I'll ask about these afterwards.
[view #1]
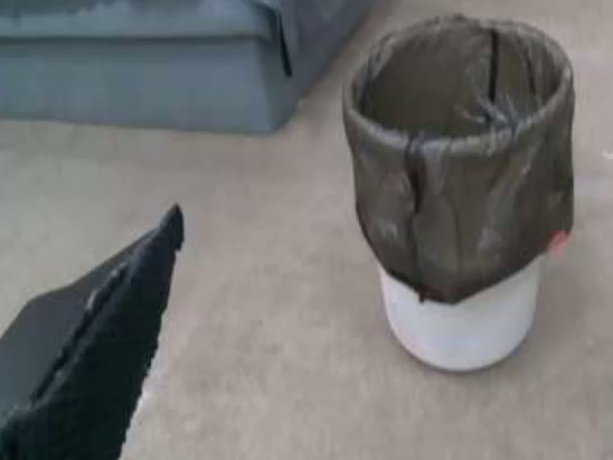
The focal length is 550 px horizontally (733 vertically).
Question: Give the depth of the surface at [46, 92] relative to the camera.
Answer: 144.8 cm

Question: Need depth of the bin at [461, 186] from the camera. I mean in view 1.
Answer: 48.3 cm

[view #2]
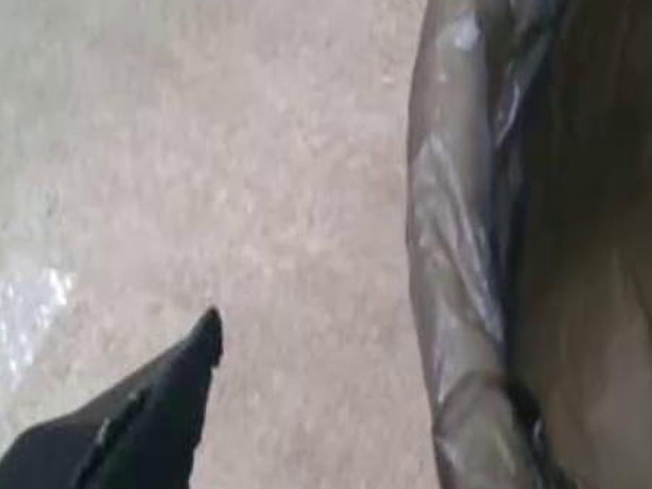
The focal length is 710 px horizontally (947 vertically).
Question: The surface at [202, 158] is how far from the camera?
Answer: 48.3 cm

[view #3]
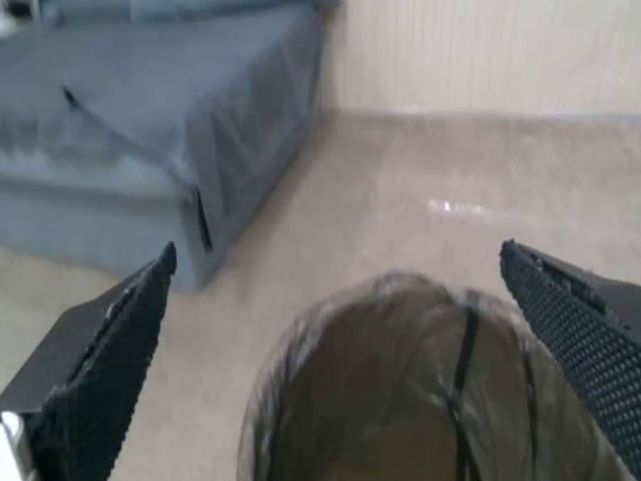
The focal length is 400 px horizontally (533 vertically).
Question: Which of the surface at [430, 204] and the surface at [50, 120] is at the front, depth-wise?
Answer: the surface at [50, 120]

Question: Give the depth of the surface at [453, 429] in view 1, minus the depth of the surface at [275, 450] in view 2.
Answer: 21.1 cm

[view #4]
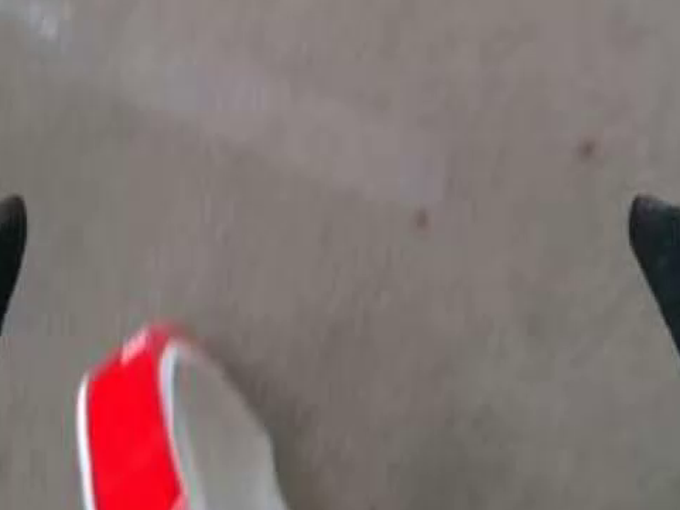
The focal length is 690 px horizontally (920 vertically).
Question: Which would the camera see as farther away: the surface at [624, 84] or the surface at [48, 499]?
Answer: the surface at [624, 84]

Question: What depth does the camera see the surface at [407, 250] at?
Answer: 32.7 cm

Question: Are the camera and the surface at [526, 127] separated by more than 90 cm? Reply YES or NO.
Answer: NO

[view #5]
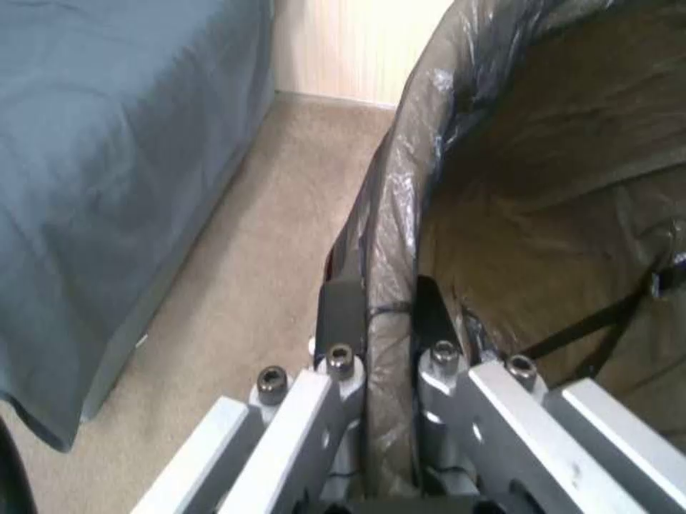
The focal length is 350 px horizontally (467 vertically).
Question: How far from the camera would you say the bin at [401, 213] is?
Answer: 11.3 cm

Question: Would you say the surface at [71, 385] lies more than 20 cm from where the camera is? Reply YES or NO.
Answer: YES

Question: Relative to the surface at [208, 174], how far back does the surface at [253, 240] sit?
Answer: 9.8 cm

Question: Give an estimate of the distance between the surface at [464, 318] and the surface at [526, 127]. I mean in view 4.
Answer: 9.3 cm

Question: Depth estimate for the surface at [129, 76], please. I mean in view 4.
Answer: 38.6 cm

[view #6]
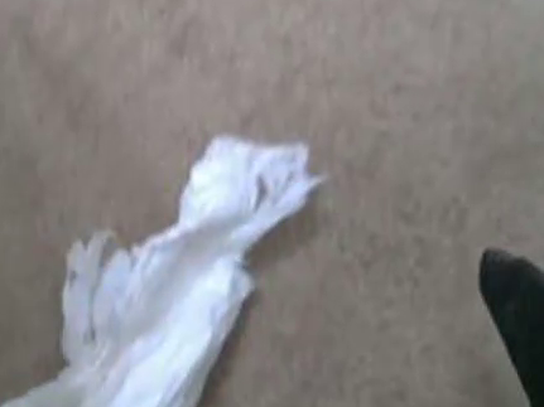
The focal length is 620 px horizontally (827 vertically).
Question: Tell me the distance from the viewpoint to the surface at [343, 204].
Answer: 20.2 cm

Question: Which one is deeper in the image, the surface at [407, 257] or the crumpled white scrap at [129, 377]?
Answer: the surface at [407, 257]

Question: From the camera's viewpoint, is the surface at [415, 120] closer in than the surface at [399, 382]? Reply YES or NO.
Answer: NO

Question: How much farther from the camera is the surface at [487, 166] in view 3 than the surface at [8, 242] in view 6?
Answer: 85.7 cm

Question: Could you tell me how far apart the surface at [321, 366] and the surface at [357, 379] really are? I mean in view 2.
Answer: 2.2 cm

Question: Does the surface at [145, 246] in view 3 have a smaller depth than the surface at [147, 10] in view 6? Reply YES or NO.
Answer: NO

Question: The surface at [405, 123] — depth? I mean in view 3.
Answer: 126.1 cm

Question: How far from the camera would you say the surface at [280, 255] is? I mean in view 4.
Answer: 32.9 cm

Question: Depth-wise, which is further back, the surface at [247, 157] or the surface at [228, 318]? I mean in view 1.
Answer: the surface at [247, 157]

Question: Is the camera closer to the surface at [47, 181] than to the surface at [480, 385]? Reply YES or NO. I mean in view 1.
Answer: NO

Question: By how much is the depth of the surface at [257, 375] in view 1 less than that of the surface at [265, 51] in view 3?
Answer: 14.8 cm

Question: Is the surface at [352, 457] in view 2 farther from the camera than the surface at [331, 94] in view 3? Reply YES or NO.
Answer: NO

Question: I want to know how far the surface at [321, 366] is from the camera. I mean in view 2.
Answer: 40.8 cm

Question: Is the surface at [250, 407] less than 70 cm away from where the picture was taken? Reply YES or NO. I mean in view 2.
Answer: YES

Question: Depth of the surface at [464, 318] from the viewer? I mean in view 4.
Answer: 31.0 cm

